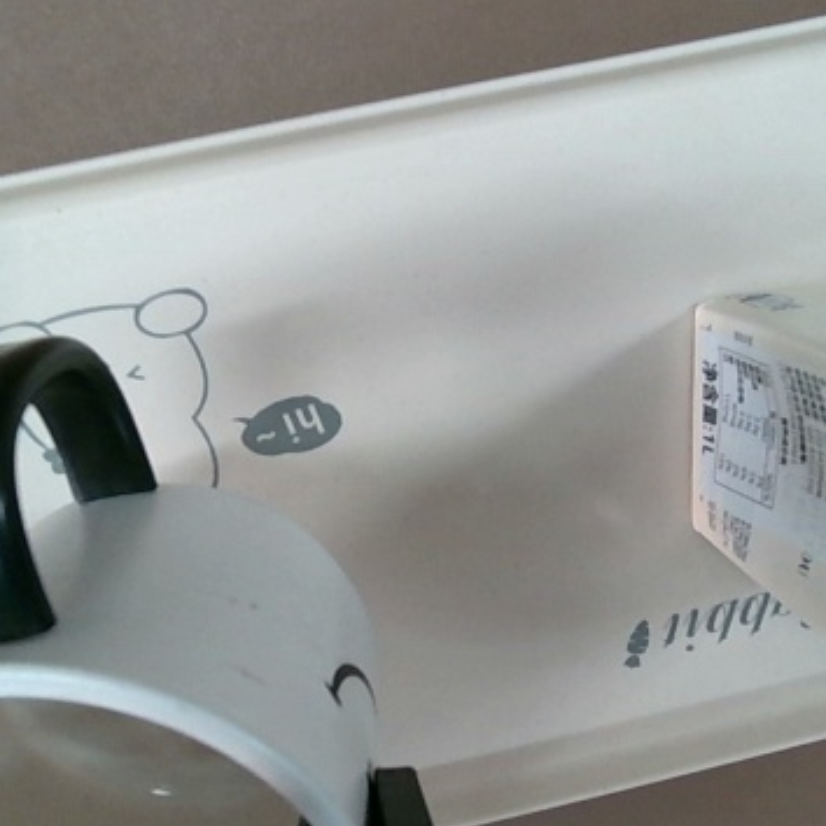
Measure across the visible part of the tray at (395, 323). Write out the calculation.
Physical span ≈ 22.1 cm
Opposite edges: (389, 103), (528, 809)
Span in pixels = √((528 − 389)² + (809 − 103)²) = 720 px
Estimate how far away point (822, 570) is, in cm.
21.9
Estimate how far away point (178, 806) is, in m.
0.202
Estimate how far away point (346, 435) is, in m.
0.260
